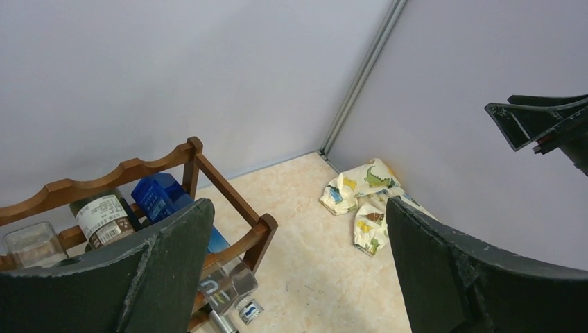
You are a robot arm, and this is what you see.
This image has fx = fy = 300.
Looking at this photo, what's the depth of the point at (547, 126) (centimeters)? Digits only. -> 38.8
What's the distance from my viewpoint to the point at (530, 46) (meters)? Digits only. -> 0.655
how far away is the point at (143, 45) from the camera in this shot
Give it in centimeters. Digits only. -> 48.5
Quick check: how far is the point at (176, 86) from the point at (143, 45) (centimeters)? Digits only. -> 10.3
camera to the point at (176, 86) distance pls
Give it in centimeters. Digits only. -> 57.7
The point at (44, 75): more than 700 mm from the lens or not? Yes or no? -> no
